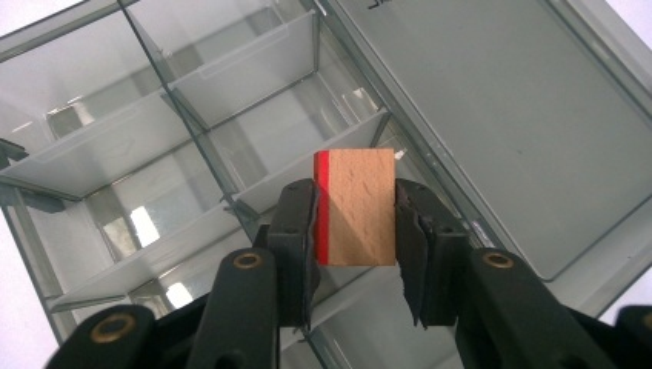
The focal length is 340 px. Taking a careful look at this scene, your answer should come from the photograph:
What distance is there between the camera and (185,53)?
0.168m

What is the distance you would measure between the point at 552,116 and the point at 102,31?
204mm

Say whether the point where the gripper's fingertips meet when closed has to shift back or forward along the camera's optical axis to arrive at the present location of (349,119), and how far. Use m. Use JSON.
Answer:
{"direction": "forward", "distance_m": 0.048}

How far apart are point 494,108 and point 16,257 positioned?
0.226 meters

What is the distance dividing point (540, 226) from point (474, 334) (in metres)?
0.104

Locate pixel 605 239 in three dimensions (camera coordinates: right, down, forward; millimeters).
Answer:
(123, 24, 146)

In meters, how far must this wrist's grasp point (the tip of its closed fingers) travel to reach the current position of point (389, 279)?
0.052

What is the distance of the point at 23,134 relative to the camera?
15.5 centimetres

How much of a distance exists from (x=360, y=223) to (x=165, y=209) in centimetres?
10.4

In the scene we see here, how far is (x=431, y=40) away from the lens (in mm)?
164

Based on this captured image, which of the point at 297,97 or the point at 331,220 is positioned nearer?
the point at 331,220

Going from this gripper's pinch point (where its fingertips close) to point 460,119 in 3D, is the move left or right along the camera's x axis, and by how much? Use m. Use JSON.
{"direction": "right", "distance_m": 0.055}

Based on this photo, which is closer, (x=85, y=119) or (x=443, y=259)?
(x=443, y=259)

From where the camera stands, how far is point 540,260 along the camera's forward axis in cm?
14.3

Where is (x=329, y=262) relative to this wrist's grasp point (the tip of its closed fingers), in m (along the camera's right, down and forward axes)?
(-0.008, 0.014, -0.024)

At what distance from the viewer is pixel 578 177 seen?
152 mm

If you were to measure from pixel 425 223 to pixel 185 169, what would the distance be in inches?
4.71

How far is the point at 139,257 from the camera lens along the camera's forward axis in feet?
0.354

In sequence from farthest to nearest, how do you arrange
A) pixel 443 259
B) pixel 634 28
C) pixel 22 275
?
1. pixel 634 28
2. pixel 22 275
3. pixel 443 259

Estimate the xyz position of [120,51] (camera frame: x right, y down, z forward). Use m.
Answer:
(-0.092, -0.060, 0.149)

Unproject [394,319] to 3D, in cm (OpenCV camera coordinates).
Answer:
(2.9, 5.8, 14.2)

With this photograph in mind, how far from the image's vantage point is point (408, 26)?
0.164 metres

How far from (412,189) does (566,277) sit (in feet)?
0.341

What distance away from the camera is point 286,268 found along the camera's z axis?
0.234ft

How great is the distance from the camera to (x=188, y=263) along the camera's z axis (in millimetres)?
144

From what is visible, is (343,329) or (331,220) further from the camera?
(343,329)

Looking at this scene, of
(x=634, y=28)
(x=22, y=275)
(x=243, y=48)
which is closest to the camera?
(x=243, y=48)
